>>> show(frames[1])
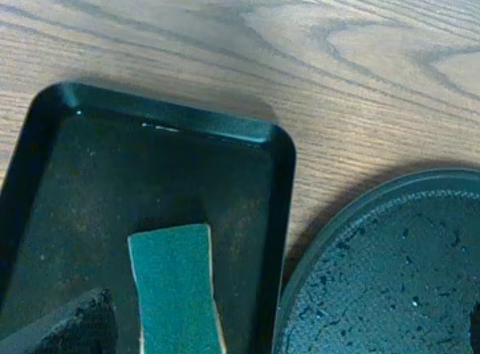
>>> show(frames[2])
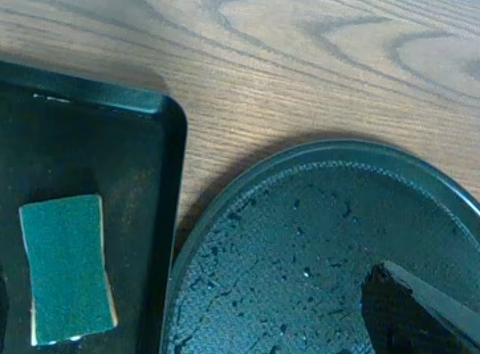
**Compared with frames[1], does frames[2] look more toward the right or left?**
Right.

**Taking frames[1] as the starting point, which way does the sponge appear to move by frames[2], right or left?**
Left.

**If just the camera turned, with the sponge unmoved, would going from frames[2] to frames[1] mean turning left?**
Yes.

